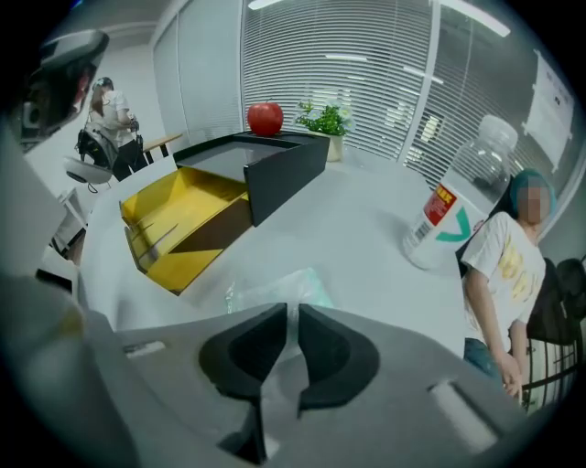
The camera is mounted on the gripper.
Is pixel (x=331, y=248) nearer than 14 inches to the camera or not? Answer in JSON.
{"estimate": true}
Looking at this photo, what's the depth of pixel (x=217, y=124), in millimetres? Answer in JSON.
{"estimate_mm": 1039}
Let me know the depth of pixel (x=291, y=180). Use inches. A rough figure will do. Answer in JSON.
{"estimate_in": 8}
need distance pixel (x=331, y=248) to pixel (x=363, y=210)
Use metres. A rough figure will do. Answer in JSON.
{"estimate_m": 0.11}
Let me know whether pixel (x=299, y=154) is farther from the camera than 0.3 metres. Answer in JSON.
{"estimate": false}
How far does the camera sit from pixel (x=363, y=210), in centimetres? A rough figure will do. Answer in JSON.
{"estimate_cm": 22}
